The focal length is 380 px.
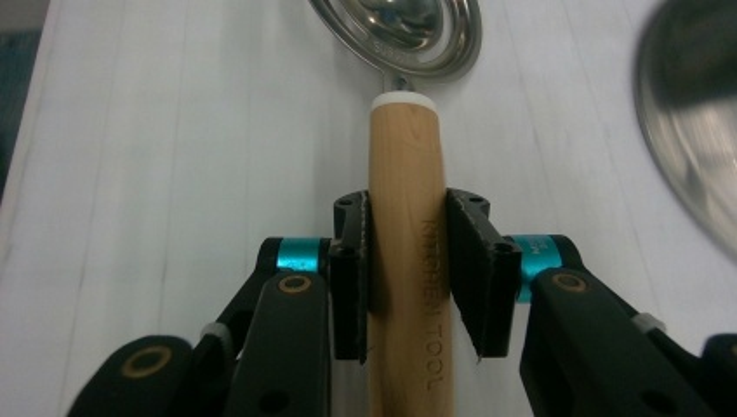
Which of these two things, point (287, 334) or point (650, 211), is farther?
point (650, 211)

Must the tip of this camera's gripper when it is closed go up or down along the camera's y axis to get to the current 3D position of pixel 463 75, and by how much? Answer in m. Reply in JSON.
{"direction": "up", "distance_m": 0.053}

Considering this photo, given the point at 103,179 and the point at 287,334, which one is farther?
the point at 103,179

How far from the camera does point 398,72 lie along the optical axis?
0.121 metres

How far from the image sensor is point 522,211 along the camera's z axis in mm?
118

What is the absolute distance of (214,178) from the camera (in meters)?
0.119

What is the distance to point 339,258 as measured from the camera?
0.220ft

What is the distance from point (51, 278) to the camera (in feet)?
0.356

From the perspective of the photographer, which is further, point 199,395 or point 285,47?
point 285,47

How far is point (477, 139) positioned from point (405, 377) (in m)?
0.081

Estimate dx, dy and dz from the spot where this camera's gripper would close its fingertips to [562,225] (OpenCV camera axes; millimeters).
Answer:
(51, -1, 4)

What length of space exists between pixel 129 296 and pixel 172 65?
0.079 metres

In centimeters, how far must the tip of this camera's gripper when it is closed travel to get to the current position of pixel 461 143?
3.8

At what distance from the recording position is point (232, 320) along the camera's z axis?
0.205 feet

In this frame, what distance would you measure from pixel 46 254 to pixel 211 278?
0.164ft

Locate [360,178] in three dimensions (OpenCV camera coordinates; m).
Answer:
(-0.002, -0.009, 0.120)

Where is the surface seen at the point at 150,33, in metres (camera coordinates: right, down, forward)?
(-0.079, -0.063, 0.136)

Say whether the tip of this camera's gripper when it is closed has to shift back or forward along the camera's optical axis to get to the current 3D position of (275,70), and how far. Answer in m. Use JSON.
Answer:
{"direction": "forward", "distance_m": 0.020}

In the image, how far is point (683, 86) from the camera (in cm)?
13.0

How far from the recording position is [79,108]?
0.413 feet

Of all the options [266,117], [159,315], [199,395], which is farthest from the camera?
[266,117]

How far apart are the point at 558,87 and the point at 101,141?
0.156 meters

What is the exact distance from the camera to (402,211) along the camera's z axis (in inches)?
3.31

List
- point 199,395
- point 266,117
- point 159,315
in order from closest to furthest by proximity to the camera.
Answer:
1. point 199,395
2. point 159,315
3. point 266,117

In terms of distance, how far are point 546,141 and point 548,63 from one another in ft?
0.106

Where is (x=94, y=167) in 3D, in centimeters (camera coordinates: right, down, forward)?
(-8.7, -1.3, 11.9)

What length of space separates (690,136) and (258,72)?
14.7 cm
